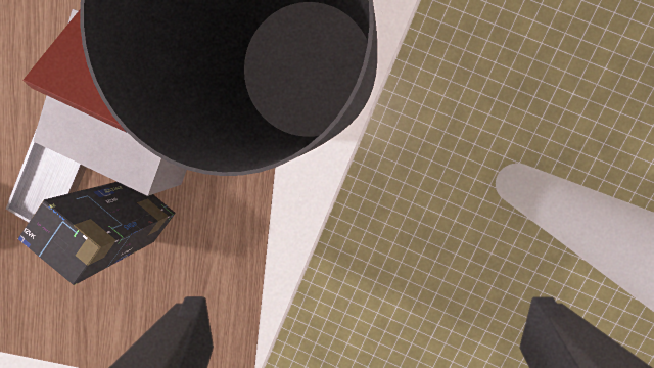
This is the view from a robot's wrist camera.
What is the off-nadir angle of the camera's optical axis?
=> 12°
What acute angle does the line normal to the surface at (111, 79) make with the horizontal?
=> 0°
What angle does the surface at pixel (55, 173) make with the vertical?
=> 90°
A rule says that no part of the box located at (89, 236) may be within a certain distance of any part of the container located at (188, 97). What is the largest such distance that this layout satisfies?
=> 4.6 inches
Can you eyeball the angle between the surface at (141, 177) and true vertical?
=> 90°
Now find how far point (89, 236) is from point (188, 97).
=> 4.8 inches
